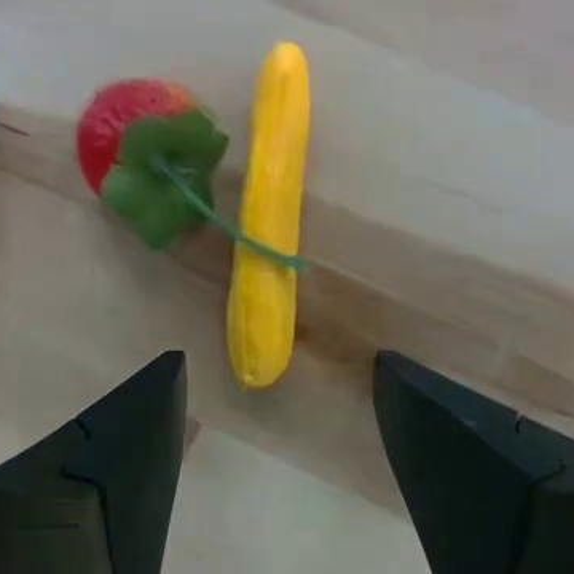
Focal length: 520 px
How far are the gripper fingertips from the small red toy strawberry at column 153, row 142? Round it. 5 centimetres
